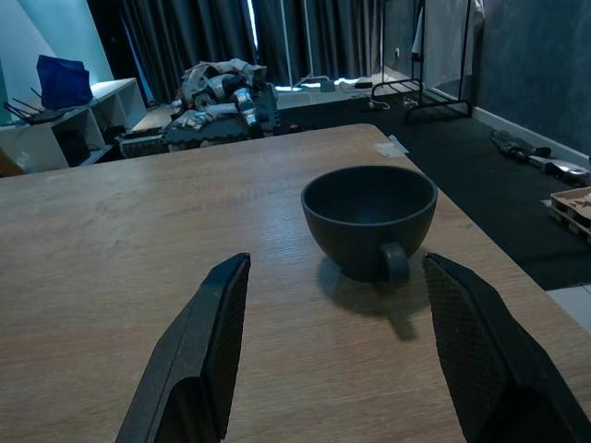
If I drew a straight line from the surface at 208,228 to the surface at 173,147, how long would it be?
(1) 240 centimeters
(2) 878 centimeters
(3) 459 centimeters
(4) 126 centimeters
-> 4
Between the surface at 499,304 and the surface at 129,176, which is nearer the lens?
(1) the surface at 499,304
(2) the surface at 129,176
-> 1
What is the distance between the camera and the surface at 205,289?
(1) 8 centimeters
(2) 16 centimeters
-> 1
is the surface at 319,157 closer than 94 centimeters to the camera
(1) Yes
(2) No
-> 1
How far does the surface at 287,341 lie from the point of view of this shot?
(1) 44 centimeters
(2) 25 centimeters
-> 2
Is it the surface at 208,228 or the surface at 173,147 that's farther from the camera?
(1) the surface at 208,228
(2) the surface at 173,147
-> 2
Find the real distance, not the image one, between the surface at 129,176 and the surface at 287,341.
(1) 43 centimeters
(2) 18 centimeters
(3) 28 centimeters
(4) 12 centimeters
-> 1
